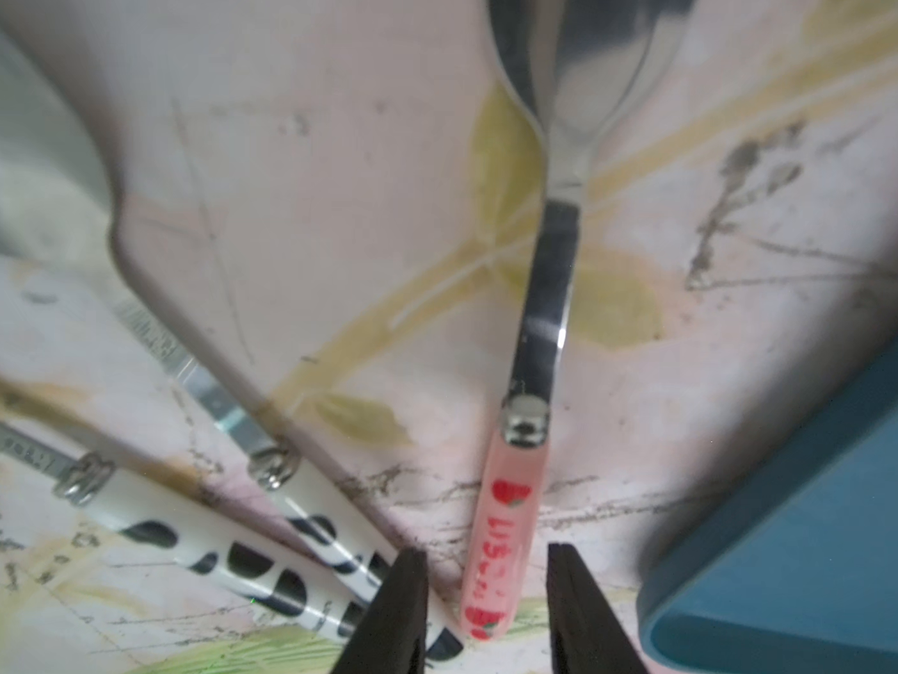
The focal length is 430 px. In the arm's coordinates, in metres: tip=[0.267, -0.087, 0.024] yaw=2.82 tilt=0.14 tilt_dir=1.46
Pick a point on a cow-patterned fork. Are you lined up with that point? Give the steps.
Cow-patterned fork: at (139, 508)
Going straight down, the gripper lands at: (488, 562)
Error right in the picture ≈ -0.072 m
Error up in the picture ≈ 0.017 m
Picture right, in the arm's axes = (cos(yaw), sin(yaw)) = (cos(2.82), sin(2.82)) = (-0.949, 0.316)
Picture up, in the arm's axes = (-sin(yaw), cos(yaw)) = (-0.316, -0.949)
Move = error right · picture right + error up · picture up = -0.072 · (-0.949, 0.316) + 0.017 · (-0.316, -0.949) = (0.063, -0.039) m
Goal = tip + move = (0.267, -0.087) + (0.063, -0.039) = (0.330, -0.126) m
Length of the move = √(0.063² + (-0.039)²) = 0.074 m
Lined up (within 0.02 m)? 0.074 ≥ 0.02, so no
